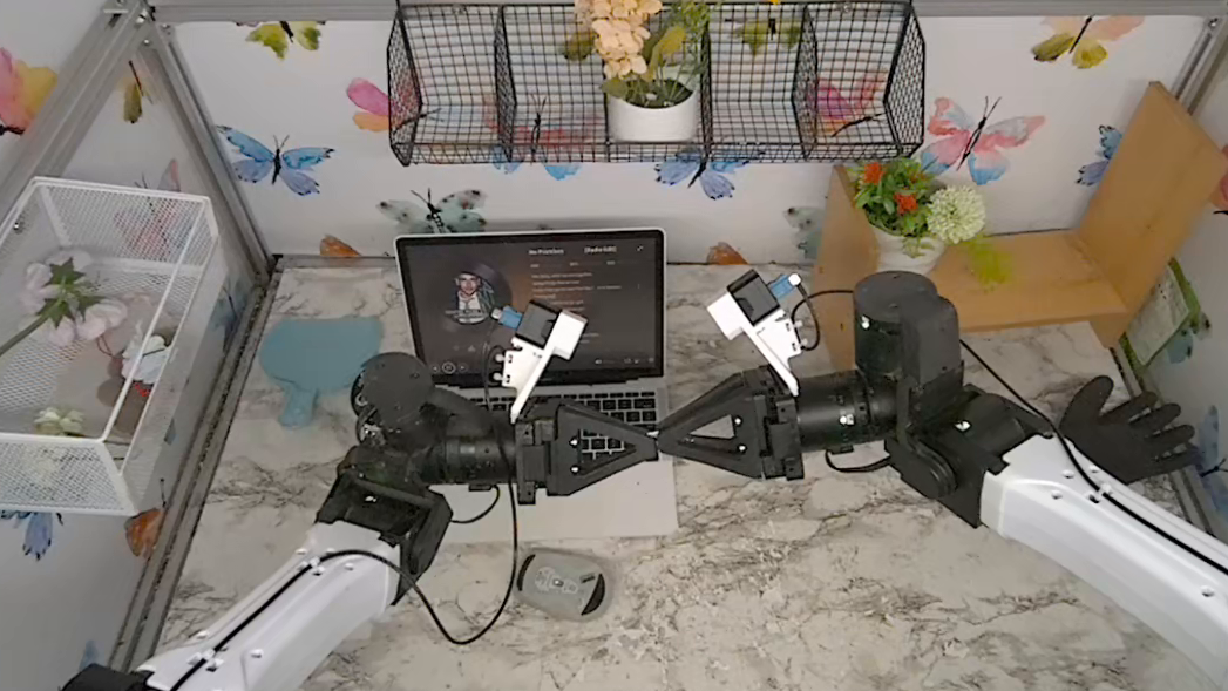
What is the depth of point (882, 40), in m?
0.974
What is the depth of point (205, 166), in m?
1.100
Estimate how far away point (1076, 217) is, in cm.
116.8
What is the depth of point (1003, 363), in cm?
112.7
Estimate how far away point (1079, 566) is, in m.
0.535
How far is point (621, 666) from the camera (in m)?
0.879
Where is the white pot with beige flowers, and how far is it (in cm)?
(650, 80), 91.0 cm
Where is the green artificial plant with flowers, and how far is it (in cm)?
(899, 195), 97.4 cm
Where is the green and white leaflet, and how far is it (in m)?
(1169, 304), 1.120 m
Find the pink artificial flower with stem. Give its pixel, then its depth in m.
(62, 295), 0.734 m
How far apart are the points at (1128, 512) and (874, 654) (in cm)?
43.4
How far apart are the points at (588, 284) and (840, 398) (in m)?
0.441
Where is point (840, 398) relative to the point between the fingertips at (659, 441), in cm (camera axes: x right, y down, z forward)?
13.2, -3.5, -2.8
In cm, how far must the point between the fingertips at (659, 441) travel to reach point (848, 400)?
14.4
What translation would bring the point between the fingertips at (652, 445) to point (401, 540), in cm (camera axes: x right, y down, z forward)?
-17.3, 5.6, -8.0
